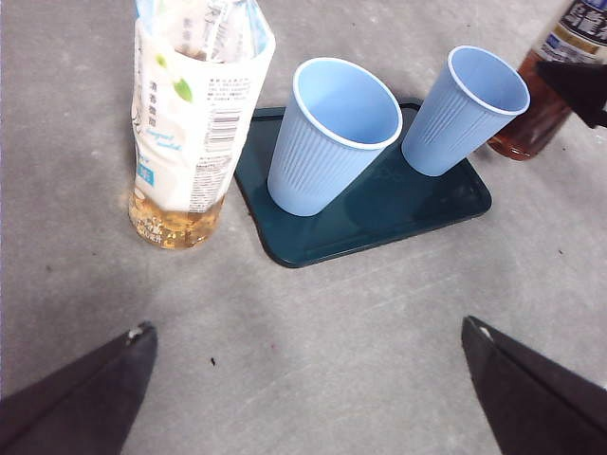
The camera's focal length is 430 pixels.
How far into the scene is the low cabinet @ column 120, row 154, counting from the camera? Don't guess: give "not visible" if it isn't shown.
not visible
Tell me if the tray @ column 380, row 213 is beyond 300 millimetres from the camera. Yes or no? Don't guess: give "not visible" if it isn't shown.
yes
If I'm looking through this camera, how far away is the point at column 487, row 356?
roughly 105 millimetres
